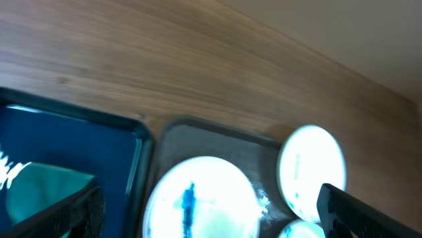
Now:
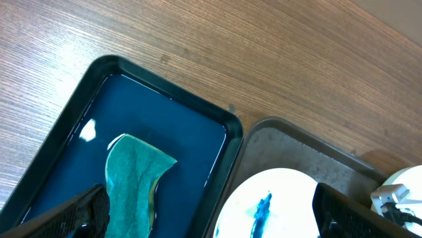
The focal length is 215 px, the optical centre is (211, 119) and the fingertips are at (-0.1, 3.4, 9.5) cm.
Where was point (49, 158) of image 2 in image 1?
out of view
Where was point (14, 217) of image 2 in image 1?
out of view
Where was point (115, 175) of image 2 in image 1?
[22, 207]
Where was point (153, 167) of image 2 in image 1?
[67, 188]
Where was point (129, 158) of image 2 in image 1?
[36, 186]
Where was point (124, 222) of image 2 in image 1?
out of view
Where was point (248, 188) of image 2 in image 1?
[170, 182]
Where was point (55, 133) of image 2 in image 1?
out of view
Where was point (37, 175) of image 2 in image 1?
out of view
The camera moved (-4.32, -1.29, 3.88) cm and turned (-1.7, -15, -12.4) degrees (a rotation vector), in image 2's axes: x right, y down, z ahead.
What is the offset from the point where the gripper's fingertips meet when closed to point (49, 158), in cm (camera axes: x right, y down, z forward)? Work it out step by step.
Same point in image 1: out of view, so can't triangulate
Depth ≈ 21.9 cm
Right of the camera ≈ -16.8 cm
Down from the camera ≈ 4.0 cm
Offset = (right, down, depth) - fingertips = (-16.8, 4.0, 21.9) - (-0.1, 3.4, 9.5) = (-16.7, 0.6, 12.4) cm
Would the fingertips close on that exact spot? no
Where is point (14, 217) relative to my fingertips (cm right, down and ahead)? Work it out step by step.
Same point in image 1: out of view, so can't triangulate
Depth ≈ 20.7 cm
Right of the camera ≈ -19.2 cm
Down from the camera ≈ 9.5 cm
Offset = (right, down, depth) - fingertips = (-19.2, 9.5, 20.7) - (-0.1, 3.4, 9.5) = (-19.1, 6.1, 11.2) cm
Would the fingertips close on that exact spot? no
